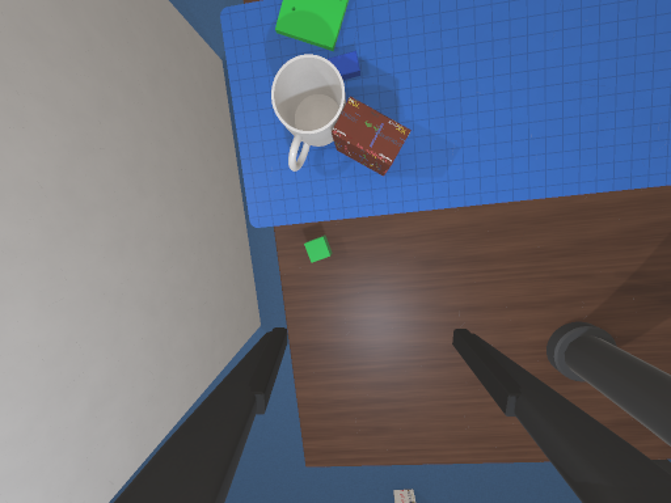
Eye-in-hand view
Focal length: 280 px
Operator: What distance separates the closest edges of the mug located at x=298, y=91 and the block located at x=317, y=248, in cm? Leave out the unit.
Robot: 10.1
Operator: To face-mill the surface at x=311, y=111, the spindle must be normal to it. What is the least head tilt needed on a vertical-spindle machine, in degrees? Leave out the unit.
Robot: 0
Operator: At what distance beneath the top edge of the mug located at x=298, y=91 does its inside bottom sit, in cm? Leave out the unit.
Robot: 8.6
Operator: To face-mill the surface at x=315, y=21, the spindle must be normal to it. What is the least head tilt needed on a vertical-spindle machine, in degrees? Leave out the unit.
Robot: 0
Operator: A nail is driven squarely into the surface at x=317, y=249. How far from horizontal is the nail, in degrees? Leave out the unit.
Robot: 89
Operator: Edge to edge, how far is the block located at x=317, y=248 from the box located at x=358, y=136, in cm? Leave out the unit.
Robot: 12.2
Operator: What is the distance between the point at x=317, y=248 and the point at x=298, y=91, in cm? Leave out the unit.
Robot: 22.2
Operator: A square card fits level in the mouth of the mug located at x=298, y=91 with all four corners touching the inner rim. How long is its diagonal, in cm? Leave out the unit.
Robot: 8.1
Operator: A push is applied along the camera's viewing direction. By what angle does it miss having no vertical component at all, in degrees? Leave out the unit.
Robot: 81
